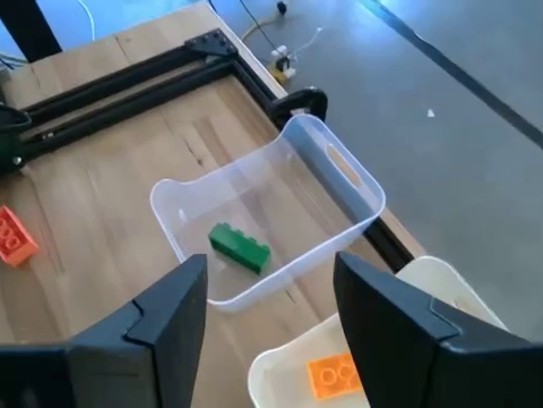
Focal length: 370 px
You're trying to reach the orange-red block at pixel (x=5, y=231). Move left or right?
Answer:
left
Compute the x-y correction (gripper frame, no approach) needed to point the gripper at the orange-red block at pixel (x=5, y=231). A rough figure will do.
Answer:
left 27 centimeters / down 12 centimeters
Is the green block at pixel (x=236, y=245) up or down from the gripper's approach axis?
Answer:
down
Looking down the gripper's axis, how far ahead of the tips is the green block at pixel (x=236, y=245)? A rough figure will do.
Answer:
about 24 centimeters
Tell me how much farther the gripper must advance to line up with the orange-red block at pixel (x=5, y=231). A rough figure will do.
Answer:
about 27 centimeters
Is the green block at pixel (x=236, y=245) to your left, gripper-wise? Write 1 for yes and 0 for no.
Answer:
1
